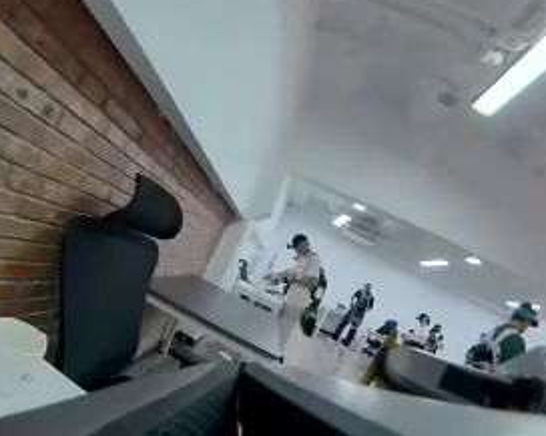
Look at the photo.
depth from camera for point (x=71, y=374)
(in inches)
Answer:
28.1 inches.
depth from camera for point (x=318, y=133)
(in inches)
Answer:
132.0 inches.
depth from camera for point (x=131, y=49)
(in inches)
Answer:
25.3 inches.
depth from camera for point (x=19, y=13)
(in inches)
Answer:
15.8 inches.
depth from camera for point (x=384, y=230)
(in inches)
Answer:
196.6 inches.
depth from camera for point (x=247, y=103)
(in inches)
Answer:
62.8 inches.
